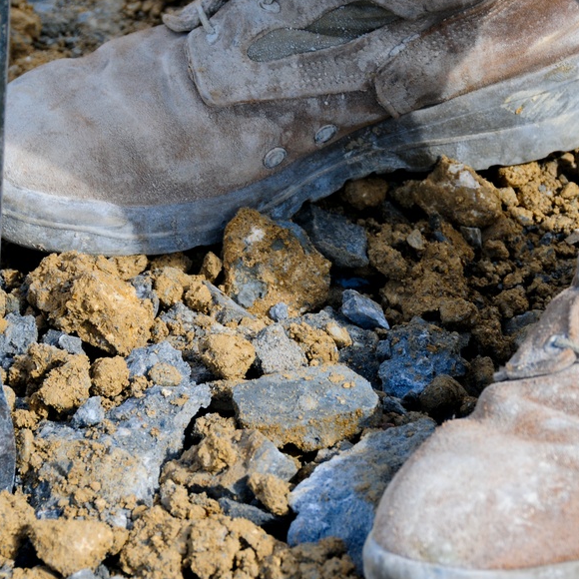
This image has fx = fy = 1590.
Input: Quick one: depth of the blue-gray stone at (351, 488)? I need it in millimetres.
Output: 621
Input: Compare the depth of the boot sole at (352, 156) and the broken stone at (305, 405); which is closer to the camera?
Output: broken stone
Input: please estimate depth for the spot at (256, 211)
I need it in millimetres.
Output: 787
